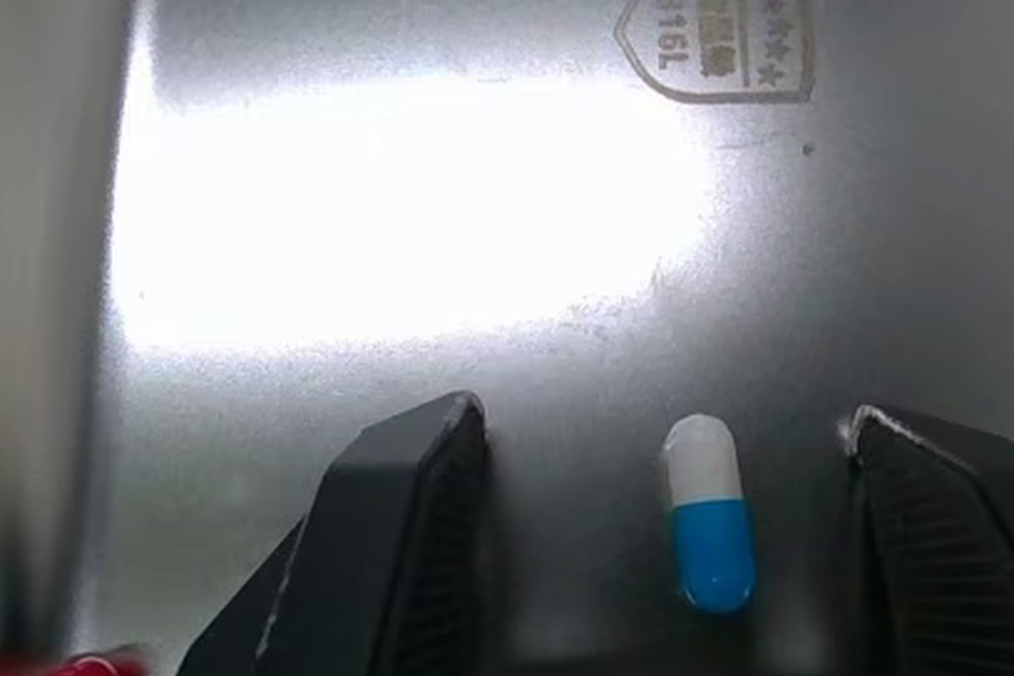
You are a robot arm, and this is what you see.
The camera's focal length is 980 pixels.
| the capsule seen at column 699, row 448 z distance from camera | 0.108 m |
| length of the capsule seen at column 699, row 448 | 0.022 m |
